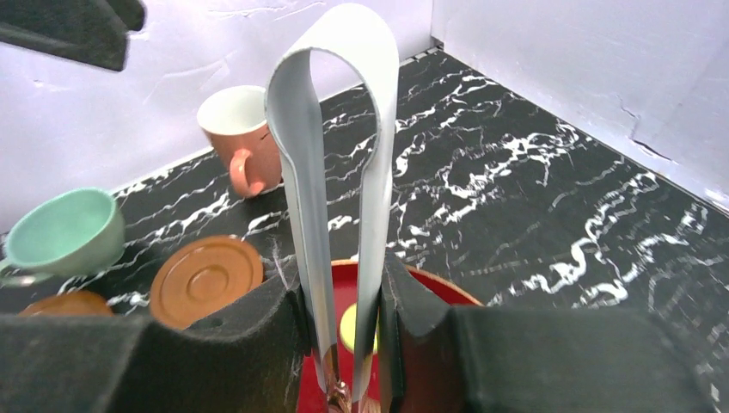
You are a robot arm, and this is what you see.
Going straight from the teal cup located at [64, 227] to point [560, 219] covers 52.3 cm.
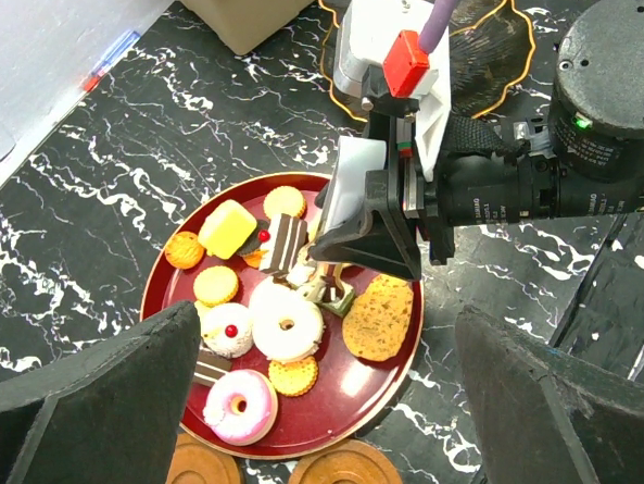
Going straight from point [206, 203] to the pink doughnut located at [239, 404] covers 22.6 cm.
